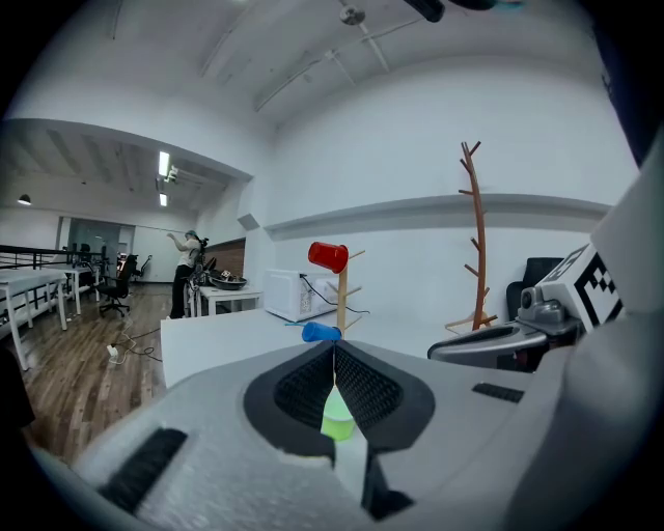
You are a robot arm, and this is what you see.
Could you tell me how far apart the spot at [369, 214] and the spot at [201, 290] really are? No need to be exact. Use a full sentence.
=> The segment joining the spot at [369, 214] and the spot at [201, 290] has a length of 171 cm.
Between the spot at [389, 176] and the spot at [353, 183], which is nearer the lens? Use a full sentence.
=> Between the spot at [353, 183] and the spot at [389, 176], the one more in the foreground is the spot at [389, 176].
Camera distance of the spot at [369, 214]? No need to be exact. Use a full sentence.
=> In camera coordinates, the spot at [369, 214] has a depth of 117 cm.
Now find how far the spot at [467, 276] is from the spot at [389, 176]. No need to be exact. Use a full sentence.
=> The vector from the spot at [389, 176] to the spot at [467, 276] has a length of 81 cm.
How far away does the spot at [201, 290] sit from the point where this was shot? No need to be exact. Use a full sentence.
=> The estimated depth of the spot at [201, 290] from the camera is 127 cm.
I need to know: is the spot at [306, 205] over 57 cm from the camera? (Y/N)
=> Y
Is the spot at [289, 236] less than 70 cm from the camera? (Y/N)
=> N
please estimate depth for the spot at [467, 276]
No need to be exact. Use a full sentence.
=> The camera sees the spot at [467, 276] at a depth of 76 cm.
